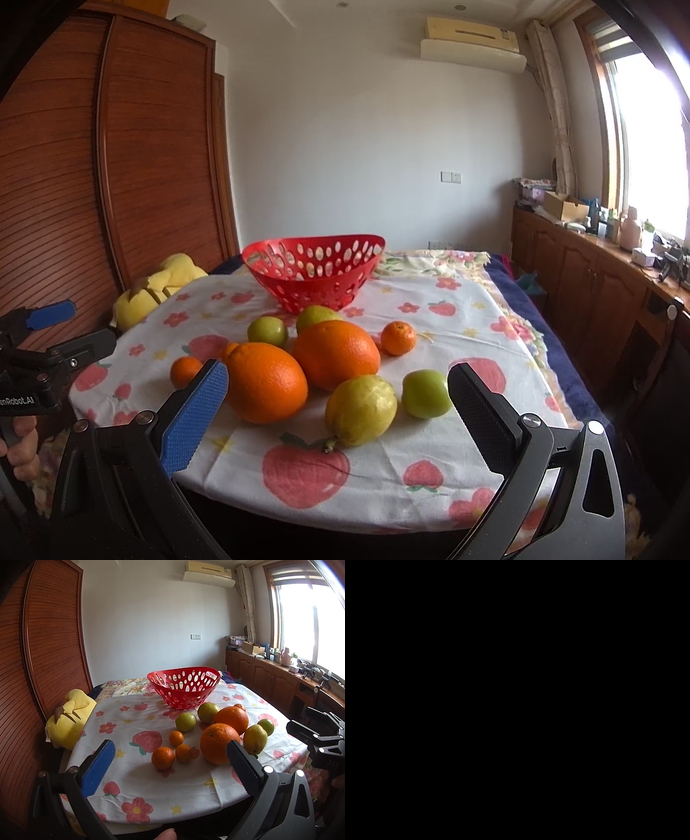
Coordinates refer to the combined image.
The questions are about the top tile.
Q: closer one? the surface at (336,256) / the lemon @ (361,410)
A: the lemon @ (361,410)
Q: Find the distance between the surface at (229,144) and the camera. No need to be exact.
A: 2.1 metres
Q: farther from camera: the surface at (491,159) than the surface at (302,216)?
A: no
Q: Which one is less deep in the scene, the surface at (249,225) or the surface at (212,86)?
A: the surface at (212,86)
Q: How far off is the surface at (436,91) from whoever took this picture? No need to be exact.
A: 1.6 metres
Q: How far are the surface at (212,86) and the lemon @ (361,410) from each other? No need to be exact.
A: 1.6 metres
